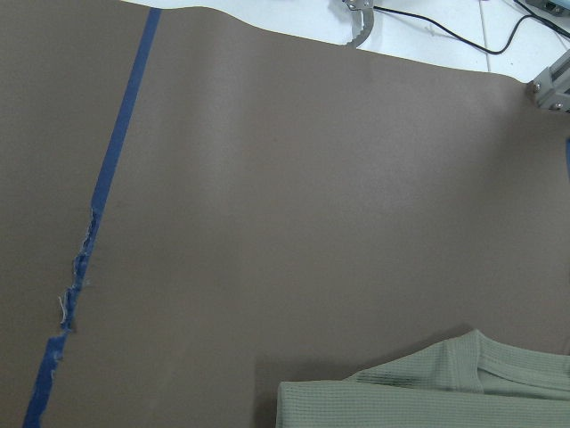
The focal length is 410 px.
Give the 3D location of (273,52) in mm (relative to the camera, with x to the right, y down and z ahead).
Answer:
(-11, -148, 374)

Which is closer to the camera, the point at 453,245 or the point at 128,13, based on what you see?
the point at 453,245

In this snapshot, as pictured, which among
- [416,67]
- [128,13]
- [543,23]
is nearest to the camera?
[128,13]

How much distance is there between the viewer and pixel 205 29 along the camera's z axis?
0.369m

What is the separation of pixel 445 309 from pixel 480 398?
6.2 cm

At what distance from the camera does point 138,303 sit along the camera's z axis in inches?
10.79

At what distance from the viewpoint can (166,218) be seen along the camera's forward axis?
29.9 centimetres

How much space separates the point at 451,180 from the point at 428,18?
0.340 m

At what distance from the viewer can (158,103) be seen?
1.094ft

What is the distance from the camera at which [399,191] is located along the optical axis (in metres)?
0.341

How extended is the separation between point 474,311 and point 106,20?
0.384 meters

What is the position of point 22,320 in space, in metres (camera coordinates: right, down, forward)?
(-0.165, 0.065, 0.258)

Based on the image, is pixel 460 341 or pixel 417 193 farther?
pixel 417 193

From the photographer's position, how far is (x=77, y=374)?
0.829ft

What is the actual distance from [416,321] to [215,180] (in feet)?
0.599

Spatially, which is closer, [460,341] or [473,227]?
[460,341]

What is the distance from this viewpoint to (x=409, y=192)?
34.3cm

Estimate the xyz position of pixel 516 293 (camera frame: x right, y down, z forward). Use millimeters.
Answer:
(181, 61, 325)

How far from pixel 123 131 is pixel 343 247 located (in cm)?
19.1

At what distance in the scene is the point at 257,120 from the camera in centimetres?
34.3

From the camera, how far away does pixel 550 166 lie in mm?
379

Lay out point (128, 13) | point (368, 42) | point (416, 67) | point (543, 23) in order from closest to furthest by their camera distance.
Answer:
point (128, 13), point (416, 67), point (368, 42), point (543, 23)

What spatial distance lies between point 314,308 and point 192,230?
0.104 metres
